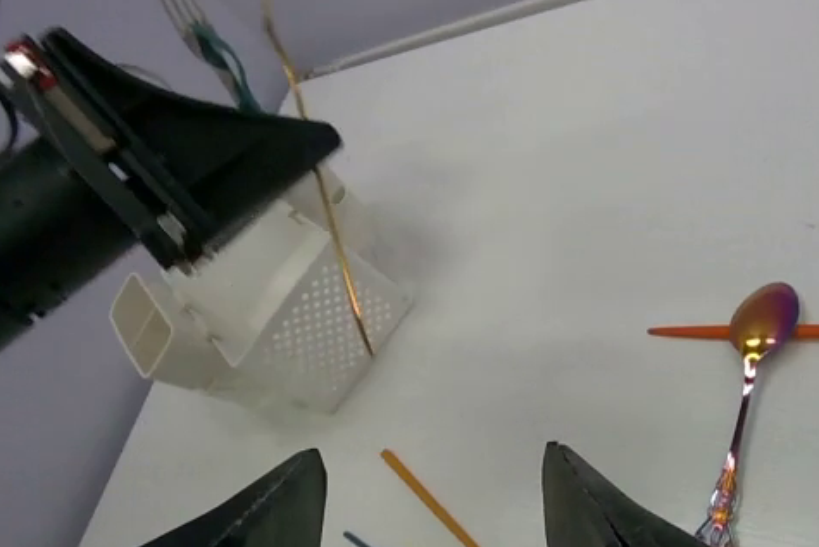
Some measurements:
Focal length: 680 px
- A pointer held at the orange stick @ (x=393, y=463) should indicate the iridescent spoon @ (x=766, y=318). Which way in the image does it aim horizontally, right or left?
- right
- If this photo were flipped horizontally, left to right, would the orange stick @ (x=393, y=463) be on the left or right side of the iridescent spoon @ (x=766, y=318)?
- right
